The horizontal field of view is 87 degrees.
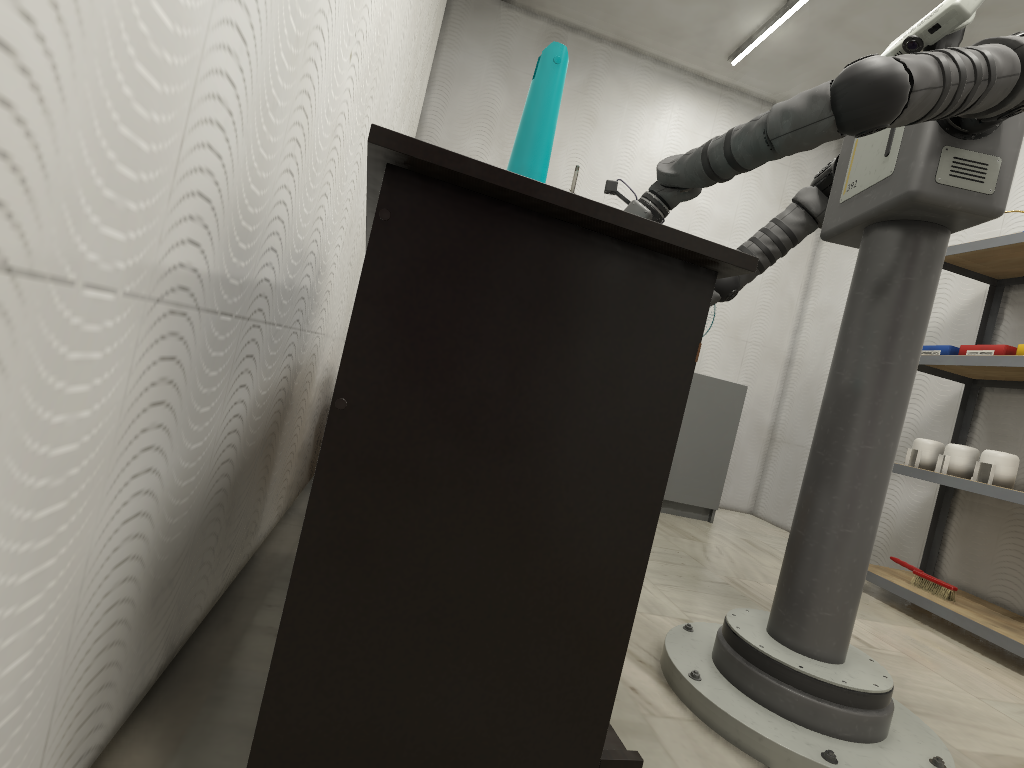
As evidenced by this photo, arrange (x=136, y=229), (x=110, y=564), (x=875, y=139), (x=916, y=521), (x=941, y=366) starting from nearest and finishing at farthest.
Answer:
(x=136, y=229)
(x=110, y=564)
(x=875, y=139)
(x=941, y=366)
(x=916, y=521)

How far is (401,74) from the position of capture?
190.5 centimetres

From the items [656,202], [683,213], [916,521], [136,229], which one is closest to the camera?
[136,229]

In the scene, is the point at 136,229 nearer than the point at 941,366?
Yes

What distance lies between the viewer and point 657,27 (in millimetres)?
3107

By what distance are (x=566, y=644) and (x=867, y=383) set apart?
82.9 cm

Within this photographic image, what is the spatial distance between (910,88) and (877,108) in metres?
0.066

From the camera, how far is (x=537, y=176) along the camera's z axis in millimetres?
733

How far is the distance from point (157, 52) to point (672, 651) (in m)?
1.291

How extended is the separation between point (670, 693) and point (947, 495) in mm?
2164

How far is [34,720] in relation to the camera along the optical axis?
0.475 m

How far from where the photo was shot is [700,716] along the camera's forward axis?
1015 millimetres

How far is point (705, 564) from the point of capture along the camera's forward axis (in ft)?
6.992

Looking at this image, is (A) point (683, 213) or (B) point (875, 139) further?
(A) point (683, 213)

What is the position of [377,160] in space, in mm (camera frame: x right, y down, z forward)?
(-138, -229, 552)

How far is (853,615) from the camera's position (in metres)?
1.075

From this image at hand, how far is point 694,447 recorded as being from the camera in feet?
9.745

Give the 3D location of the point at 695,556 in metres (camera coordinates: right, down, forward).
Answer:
(0.756, 0.711, 2.219)

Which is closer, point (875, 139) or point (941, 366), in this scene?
point (875, 139)

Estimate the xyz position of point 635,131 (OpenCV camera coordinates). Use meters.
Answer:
(0.778, -1.591, 3.392)

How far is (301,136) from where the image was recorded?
2.854ft

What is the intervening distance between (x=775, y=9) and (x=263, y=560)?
339.7cm

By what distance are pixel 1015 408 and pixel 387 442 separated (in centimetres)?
283.7
